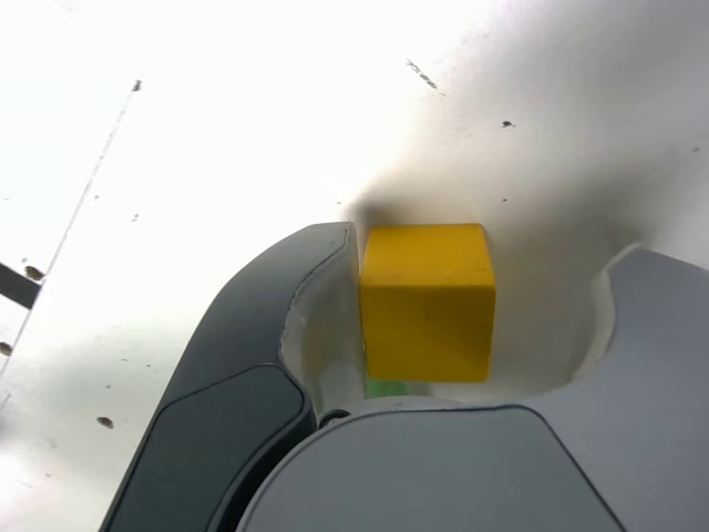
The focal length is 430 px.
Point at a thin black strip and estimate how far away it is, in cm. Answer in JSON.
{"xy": [16, 287], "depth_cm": 20.6}
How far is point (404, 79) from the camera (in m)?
0.135
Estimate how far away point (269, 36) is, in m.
0.133
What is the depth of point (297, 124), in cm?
14.7
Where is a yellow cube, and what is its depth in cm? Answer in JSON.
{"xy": [427, 283], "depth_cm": 12.3}
